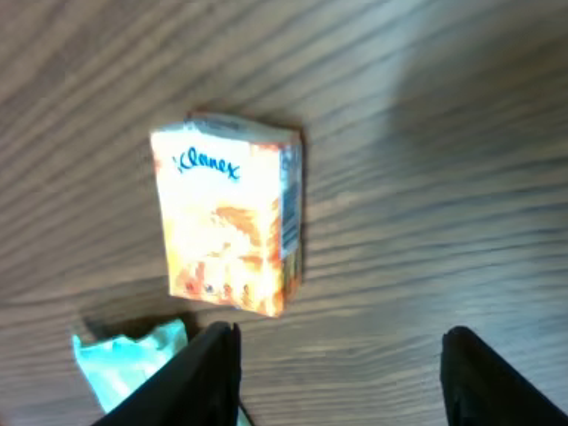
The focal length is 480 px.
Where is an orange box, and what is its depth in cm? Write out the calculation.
Position in the image: (228, 159)
Endpoints: (163, 215), (301, 215)
Size in the image = 301 − 163 = 138 px
Physical size ≈ 5.4 cm
Distance from the camera = focal length × physical size ÷ size in the image = 480 × 5.4 ÷ 138 = 18.8 cm
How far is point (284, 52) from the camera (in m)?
0.179
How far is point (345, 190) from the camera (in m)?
0.194
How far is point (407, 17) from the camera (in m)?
0.164
